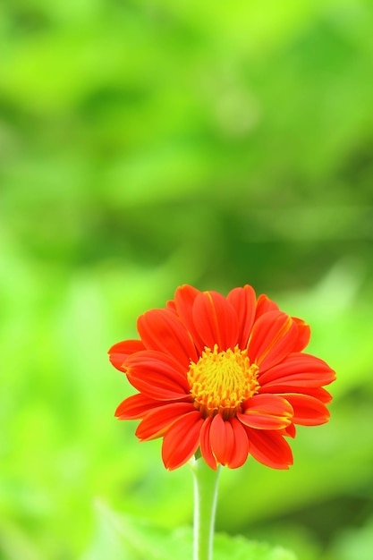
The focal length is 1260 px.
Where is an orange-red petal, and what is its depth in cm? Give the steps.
Position in the image: (296, 374)
Endpoints: (258, 380), (332, 369)
Span in pixels = √((332 - 258)² + (380 - 369)²) = 75 px
Actual span ≈ 2.2 cm
Distance from the camera = focal length × actual span / span in pixels = 1260 × 2.2 / 75 = 37.0 cm
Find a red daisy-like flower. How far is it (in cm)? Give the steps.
Position in the image: (222, 378)
Endpoints: (111, 359), (329, 398)
Span in pixels = √((329 - 111)² + (398 - 359)²) = 221 px
Actual span ≈ 6.5 cm
Distance from the camera = focal length × actual span / span in pixels = 1260 × 6.5 / 221 = 37.1 cm
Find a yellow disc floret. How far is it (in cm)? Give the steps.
Position in the image: (222, 381)
Endpoints: (196, 407), (247, 356)
Span in pixels = √((247 - 196)² + (407 - 356)²) = 72 px
Actual span ≈ 2.1 cm
Distance from the camera = focal length × actual span / span in pixels = 1260 × 2.1 / 72 = 36.8 cm
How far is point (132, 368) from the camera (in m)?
0.363
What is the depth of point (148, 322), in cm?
37.9
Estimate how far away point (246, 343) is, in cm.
38.4
